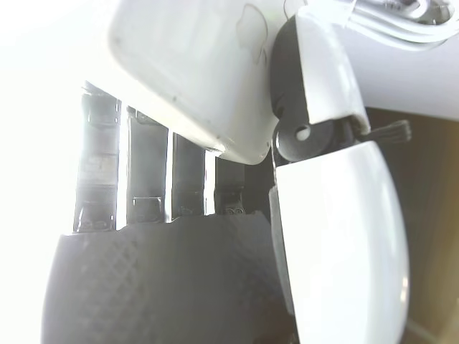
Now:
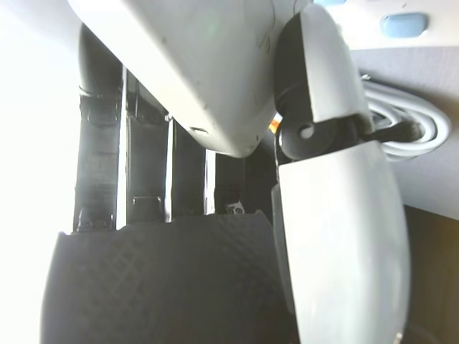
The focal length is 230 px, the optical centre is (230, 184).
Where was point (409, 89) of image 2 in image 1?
out of view
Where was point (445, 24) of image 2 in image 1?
out of view
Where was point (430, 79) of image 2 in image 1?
out of view
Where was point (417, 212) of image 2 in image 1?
[434, 121]
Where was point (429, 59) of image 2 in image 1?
out of view
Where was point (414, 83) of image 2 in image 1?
out of view
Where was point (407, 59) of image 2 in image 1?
out of view
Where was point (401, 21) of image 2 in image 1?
out of view
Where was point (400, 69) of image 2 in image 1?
out of view
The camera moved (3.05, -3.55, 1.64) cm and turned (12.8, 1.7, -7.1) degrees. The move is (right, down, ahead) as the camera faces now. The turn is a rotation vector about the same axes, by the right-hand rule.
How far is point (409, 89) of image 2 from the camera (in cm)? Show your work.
In image 1: out of view, so can't triangulate
Depth by eye ≈ 19.3 cm
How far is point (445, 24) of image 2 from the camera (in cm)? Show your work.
In image 1: out of view, so can't triangulate
Depth by eye ≈ 9.9 cm
